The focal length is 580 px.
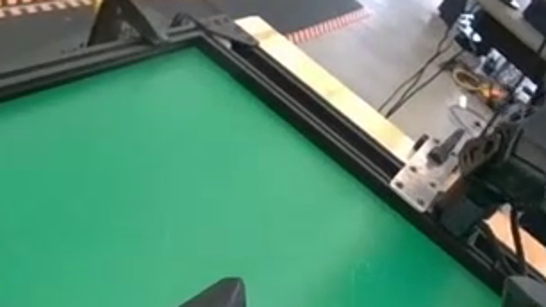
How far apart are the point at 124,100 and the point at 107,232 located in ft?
0.557

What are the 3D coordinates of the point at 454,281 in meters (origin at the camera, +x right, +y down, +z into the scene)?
(0.193, 0.135, 0.590)

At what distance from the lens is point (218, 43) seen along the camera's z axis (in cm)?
70.4

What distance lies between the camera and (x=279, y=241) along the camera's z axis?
20.30 inches

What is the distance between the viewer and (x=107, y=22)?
0.653 metres

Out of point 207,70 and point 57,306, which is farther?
point 207,70

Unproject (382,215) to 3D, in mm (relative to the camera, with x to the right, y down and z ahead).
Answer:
(121, 68, 622)

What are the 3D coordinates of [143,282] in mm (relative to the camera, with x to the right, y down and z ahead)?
(-92, 94, 418)

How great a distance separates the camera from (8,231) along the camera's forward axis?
0.402 metres

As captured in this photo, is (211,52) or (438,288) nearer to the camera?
(438,288)

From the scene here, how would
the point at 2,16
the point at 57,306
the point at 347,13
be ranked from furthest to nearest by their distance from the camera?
1. the point at 347,13
2. the point at 2,16
3. the point at 57,306

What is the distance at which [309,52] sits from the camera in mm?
2994

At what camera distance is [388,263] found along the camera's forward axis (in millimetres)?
561

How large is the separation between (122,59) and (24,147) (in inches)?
6.68

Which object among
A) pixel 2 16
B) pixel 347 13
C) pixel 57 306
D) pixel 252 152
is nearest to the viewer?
pixel 57 306

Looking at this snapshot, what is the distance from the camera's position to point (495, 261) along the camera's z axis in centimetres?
61.7

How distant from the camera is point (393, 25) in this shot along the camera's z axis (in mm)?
3931

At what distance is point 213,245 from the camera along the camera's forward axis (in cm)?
47.6

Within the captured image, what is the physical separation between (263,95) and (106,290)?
340 millimetres

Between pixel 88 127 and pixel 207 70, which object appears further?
pixel 207 70

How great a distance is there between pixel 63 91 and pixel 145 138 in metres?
0.081

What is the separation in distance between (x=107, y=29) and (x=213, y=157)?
0.669 feet

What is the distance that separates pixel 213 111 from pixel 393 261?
24.3 cm
